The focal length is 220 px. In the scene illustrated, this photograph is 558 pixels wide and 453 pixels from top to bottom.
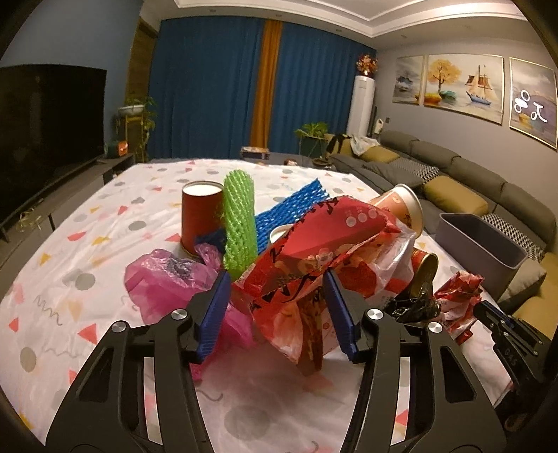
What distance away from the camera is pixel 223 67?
2.373 metres

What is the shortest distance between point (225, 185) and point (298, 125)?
3.225m

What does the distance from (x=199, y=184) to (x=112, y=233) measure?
17.1 cm

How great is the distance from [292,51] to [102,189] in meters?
3.301

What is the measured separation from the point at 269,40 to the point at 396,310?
3525mm

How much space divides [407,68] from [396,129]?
98.4 centimetres

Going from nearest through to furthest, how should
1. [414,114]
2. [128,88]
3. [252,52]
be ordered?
[128,88] < [414,114] < [252,52]

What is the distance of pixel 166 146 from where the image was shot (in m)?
2.758

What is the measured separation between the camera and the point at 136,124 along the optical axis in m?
1.664

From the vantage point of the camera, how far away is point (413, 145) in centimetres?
202.0

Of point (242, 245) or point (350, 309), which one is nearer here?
point (350, 309)

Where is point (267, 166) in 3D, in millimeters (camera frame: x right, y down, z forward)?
(-37, -188, 653)

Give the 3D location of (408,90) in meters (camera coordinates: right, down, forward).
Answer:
(1.778, -1.836, 2.095)

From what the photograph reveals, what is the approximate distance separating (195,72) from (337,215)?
3315mm

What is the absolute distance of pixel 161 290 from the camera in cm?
11.6

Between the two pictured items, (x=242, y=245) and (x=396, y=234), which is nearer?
(x=396, y=234)

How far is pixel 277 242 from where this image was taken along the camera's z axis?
5.94 inches

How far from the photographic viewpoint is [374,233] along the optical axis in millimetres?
133

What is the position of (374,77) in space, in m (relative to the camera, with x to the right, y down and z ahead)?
(1.620, -2.497, 2.698)

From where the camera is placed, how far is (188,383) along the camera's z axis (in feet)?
0.153

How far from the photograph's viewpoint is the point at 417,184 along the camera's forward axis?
161.3 centimetres

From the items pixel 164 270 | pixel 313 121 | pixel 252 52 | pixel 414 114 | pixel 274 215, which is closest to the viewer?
pixel 164 270

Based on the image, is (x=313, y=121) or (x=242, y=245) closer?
(x=242, y=245)
